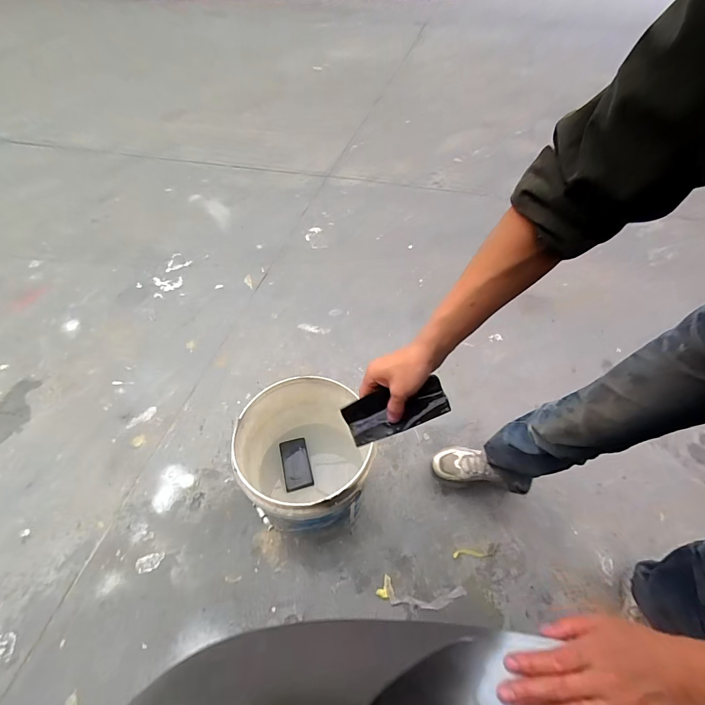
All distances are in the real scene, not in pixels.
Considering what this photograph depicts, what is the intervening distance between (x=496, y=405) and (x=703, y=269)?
0.829 meters

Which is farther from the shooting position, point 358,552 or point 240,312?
point 240,312

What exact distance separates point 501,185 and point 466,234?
0.461 meters

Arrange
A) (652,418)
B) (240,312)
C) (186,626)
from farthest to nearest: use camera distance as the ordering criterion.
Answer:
1. (240,312)
2. (186,626)
3. (652,418)

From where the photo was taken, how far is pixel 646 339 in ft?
4.461

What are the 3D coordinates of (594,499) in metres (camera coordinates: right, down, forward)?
(0.694, 0.419, 1.076)

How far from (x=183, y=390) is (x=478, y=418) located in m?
1.014

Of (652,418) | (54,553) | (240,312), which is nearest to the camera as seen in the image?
(652,418)

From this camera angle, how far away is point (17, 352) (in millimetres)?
1435

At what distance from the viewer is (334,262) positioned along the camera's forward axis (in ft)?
5.844

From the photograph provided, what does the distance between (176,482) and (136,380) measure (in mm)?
451

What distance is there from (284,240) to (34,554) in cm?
145.8

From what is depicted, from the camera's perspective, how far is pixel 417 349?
45.2cm

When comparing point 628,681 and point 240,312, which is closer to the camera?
point 628,681

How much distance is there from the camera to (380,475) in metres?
1.106

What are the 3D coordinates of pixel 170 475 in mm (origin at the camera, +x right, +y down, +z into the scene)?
(-540, 367, 1118)

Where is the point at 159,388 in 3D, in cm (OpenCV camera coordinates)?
(-68.4, 12.7, 133.2)

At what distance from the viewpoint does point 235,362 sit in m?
1.395

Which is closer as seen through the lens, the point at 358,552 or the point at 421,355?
the point at 421,355

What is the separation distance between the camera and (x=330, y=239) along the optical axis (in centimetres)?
188.2

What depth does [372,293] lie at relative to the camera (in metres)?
1.671

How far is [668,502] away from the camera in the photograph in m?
1.061

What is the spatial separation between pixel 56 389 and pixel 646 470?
1.924 metres
